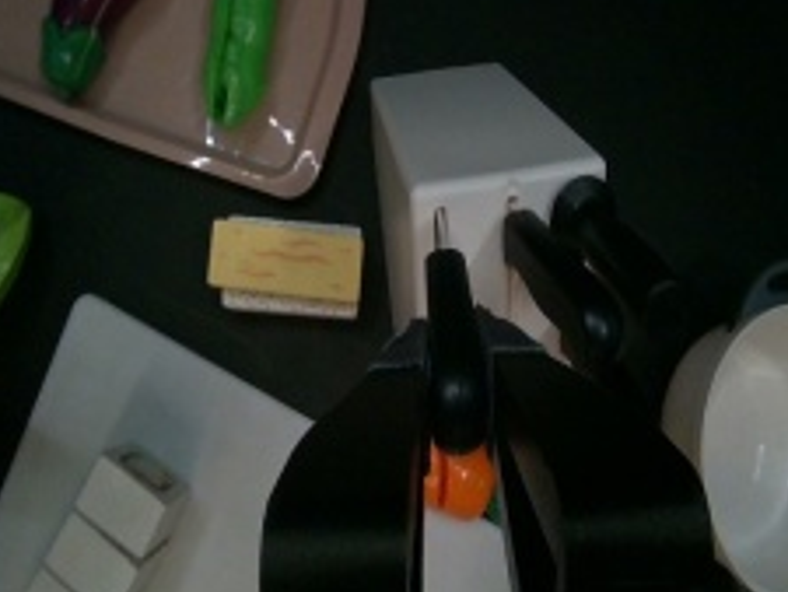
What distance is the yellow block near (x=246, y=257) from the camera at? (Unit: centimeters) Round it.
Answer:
28 cm
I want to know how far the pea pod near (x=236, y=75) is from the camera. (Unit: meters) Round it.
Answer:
0.29 m
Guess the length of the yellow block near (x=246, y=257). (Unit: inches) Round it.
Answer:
3 in
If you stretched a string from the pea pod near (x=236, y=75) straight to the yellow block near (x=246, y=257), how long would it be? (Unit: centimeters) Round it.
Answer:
7 cm
